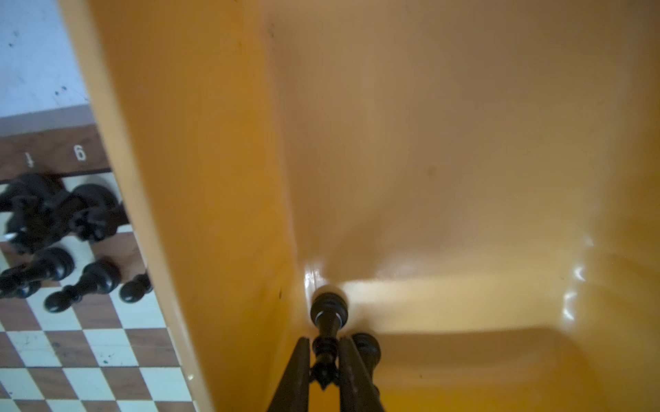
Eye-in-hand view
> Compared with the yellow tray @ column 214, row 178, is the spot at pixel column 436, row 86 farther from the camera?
Yes
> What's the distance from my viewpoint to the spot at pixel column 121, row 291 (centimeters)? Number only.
8.9
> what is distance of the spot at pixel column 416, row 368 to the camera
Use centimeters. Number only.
12.9
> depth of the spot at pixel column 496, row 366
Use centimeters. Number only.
12.3
